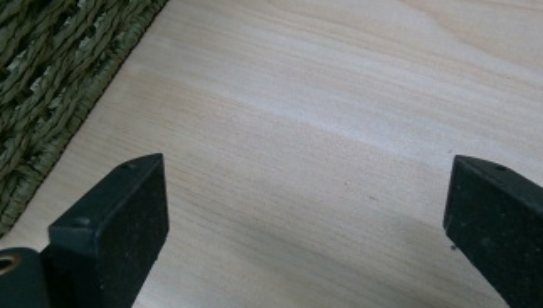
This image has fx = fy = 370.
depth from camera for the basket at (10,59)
12.0 centimetres.
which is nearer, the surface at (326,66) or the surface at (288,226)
The surface at (288,226).
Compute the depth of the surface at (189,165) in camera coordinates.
14.2 centimetres.
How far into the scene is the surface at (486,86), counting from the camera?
13.2 centimetres.
